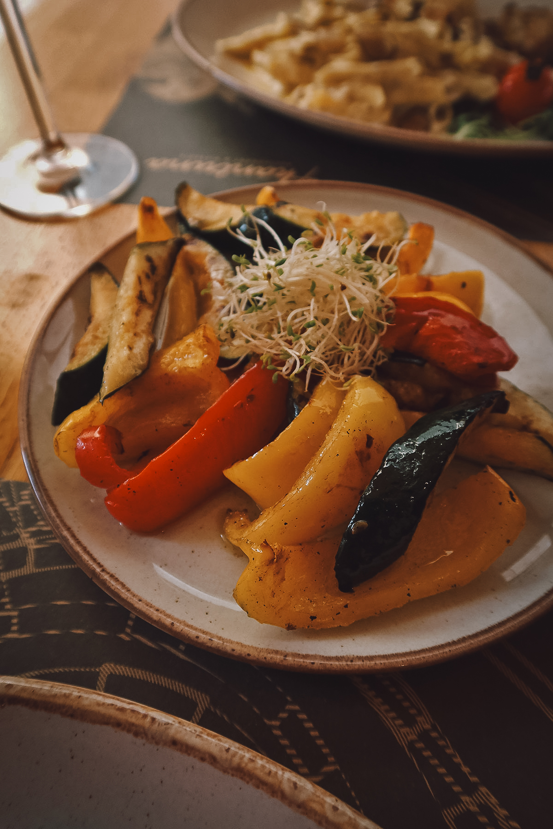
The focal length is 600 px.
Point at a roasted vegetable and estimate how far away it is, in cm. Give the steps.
Location: (409, 578)
Endpoints: (238, 603), (524, 518)
Apparent size = √((524 − 238)² + (603 − 518)²) = 298 px
True size ≈ 11.1 cm
Depth = focal length × true size / apparent size = 600 × 11.1 / 298 = 22.3 cm
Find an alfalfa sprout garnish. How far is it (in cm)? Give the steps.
Location: (307, 303)
Endpoints: (215, 306), (391, 302)
Apparent size = √((391 − 215)² + (306 − 302)²) = 176 px
True size ≈ 8.6 cm
Depth = focal length × true size / apparent size = 600 × 8.6 / 176 = 29.3 cm
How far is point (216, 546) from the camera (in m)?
0.25
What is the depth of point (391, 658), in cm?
20.6
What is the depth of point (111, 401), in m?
0.27
